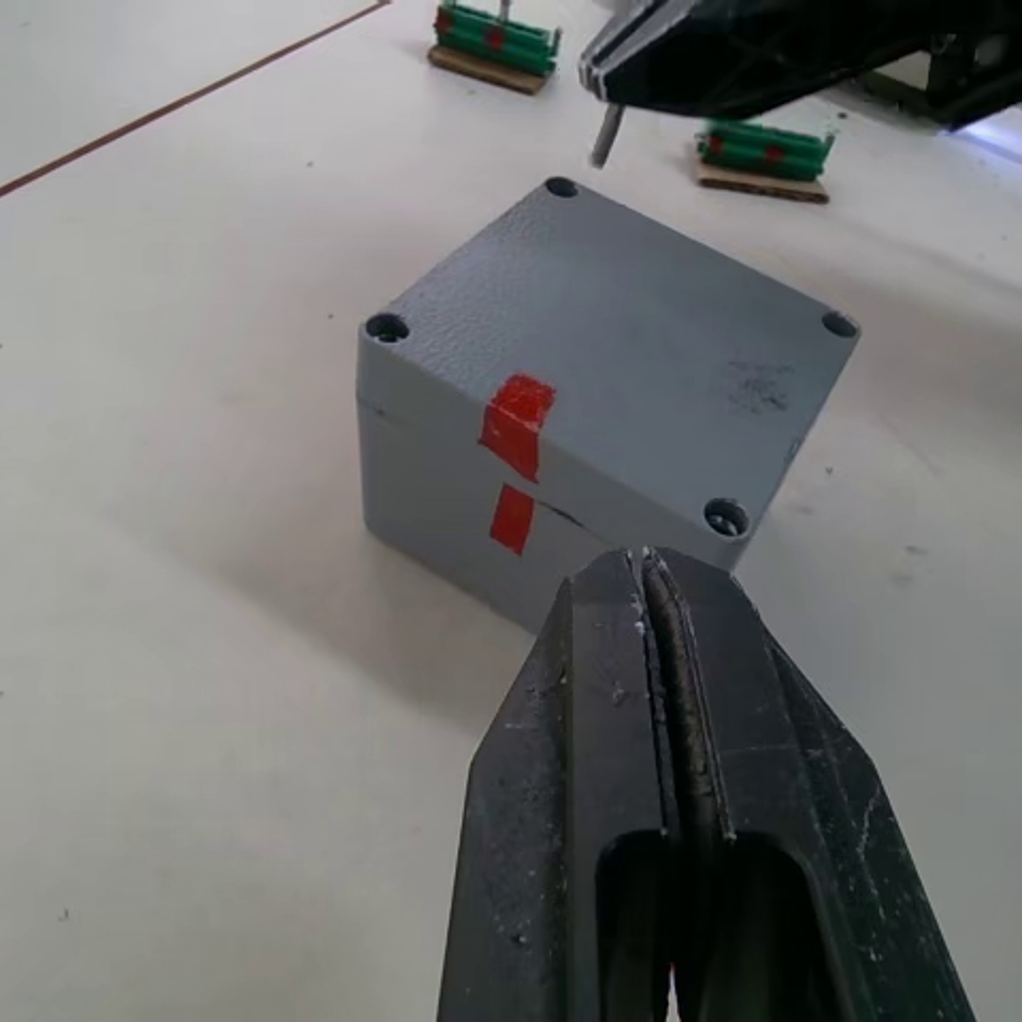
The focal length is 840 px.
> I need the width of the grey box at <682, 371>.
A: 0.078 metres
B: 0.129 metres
A
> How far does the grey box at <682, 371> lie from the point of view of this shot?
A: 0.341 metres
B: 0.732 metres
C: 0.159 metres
C
